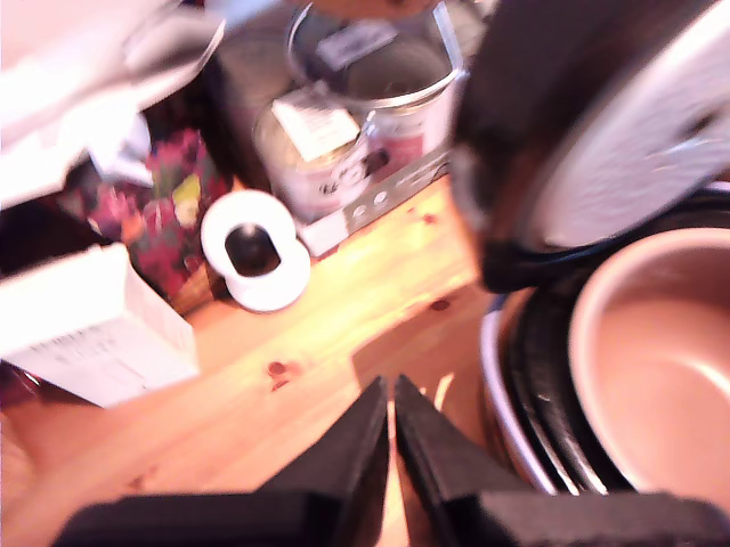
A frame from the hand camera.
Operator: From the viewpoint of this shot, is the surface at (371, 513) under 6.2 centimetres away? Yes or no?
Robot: no
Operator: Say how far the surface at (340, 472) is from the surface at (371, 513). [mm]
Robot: 20 millimetres
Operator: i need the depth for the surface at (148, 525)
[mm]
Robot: 55 millimetres
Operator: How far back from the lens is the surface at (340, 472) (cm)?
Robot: 8.5 centimetres
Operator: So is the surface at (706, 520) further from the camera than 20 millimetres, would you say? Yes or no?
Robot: yes
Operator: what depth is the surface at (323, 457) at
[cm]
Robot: 9.1 centimetres
